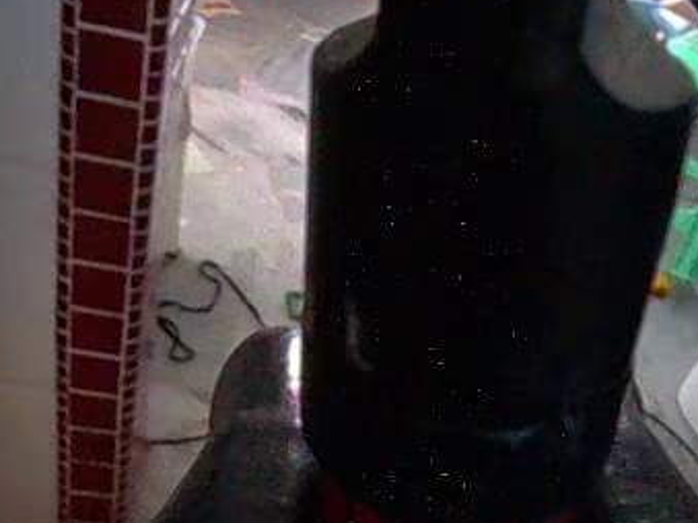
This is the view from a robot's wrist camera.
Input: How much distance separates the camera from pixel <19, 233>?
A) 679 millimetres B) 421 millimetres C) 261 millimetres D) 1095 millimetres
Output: A
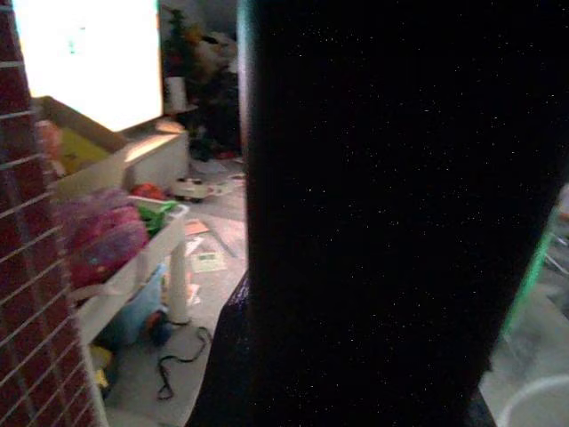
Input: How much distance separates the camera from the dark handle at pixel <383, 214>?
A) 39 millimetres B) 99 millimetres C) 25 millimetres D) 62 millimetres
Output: D
